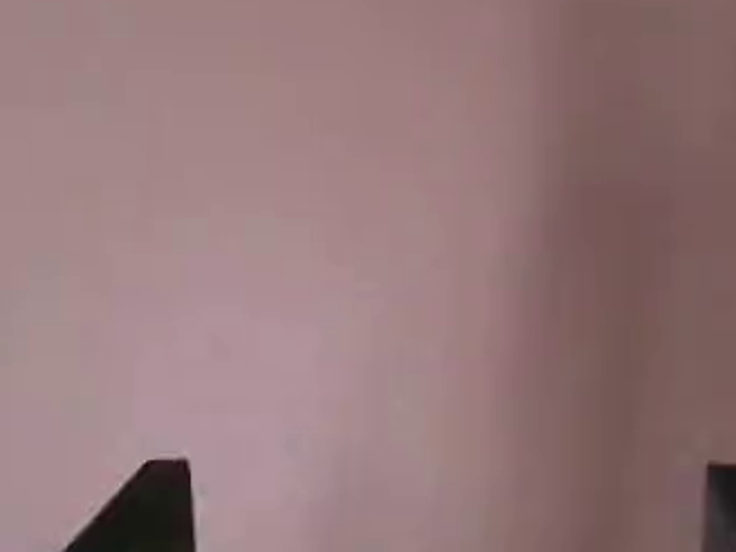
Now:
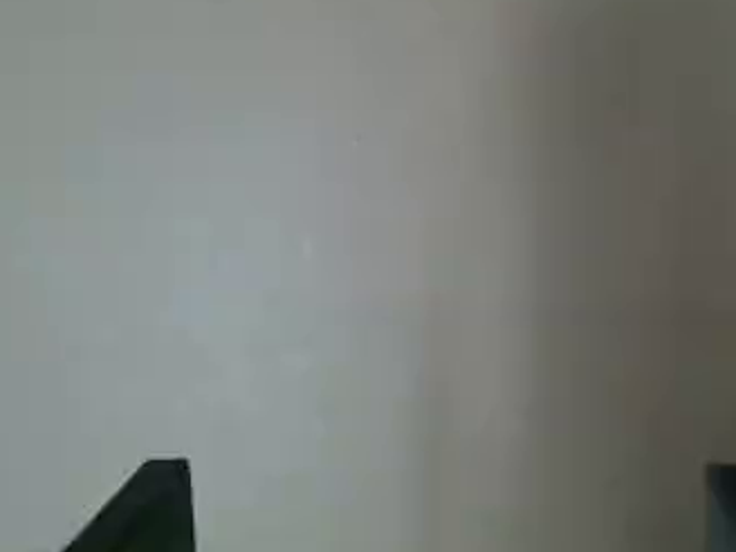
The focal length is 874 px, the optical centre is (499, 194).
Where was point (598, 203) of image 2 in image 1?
[516, 430]
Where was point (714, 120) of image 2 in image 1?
[662, 345]
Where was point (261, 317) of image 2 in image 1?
hidden
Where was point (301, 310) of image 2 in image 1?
hidden
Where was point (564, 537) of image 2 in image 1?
out of view
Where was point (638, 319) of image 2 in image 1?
out of view
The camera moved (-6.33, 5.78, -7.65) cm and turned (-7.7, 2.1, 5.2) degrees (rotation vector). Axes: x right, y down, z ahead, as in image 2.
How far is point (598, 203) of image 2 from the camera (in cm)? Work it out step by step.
Same point in image 1: (516, 430)
Lens distortion: small
Corrected for the turn = (516, 430) rotated by (7.7, -2.1, -5.2) degrees = (499, 307)
Parallax in y = 307 − 203 = 104 px
Pixels from centre = 307 − 194 = 113 px
Depth = (focal length × move down − pixels from centre × move ahead) / parallax = (874 × 5.78 − 113 × (-7.65)) / 104 = (5051.72 − (-864.45)) / 104 = 5916.17 / 104 = 56.9 cm
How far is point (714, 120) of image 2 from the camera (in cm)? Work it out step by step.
Same point in image 1: (662, 345)
Lens distortion: small
Corrected for the turn = (662, 345) rotated by (7.7, -2.1, -5.2) degrees = (635, 212)
Parallax in y = 212 − 120 = 92 px
Pixels from centre = 212 − 194 = 18 px
Depth = (focal length × move down − pixels from centre × move ahead) / parallax = (874 × 5.78 − 18 × (-7.65)) / 92 = (5051.72 − (-137.7)) / 92 = 5189.42 / 92 = 56.4 cm
